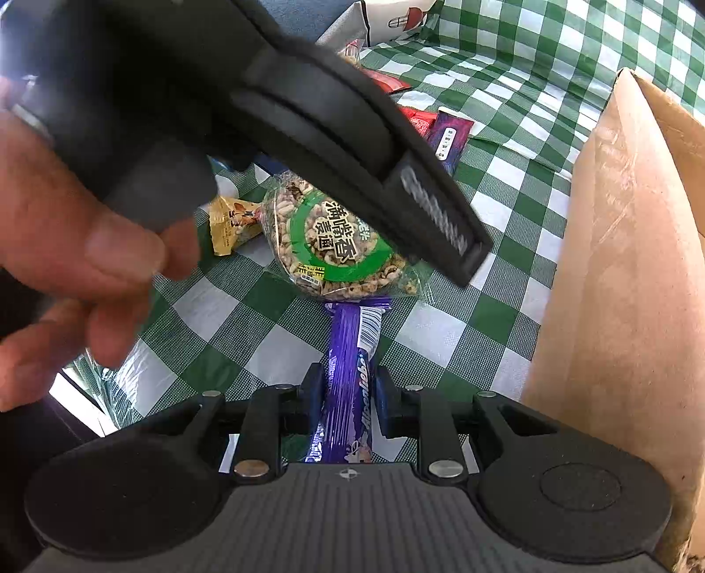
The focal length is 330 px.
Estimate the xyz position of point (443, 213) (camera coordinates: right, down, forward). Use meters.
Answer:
(0.024, -0.021, 0.081)

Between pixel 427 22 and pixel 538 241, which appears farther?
pixel 427 22

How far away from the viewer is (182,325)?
177 mm

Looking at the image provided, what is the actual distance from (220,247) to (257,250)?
25 mm

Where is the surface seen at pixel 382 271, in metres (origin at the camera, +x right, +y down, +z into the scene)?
(0.017, -0.012, 0.165)

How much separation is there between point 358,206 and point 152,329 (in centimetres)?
15.4

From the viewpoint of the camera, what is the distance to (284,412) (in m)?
0.087

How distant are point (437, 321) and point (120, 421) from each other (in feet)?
0.664

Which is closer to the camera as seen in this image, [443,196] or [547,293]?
[443,196]

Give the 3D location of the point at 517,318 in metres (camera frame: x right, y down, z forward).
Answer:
(0.107, 0.014, 0.190)

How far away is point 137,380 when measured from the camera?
0.154m

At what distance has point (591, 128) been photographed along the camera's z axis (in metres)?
0.305

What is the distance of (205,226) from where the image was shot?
201mm

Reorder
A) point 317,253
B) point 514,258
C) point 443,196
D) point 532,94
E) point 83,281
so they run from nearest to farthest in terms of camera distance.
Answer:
point 83,281 → point 443,196 → point 317,253 → point 514,258 → point 532,94

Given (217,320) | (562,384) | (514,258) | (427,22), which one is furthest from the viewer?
(427,22)

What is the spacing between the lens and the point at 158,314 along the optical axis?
6.79 inches

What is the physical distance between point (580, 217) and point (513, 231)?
55 millimetres

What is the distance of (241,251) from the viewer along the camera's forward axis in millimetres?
210

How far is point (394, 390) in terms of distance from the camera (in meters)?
0.102

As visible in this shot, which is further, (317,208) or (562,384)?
(317,208)

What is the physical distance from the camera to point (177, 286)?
184mm

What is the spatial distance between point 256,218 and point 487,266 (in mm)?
157

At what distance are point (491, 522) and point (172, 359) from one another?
176 mm
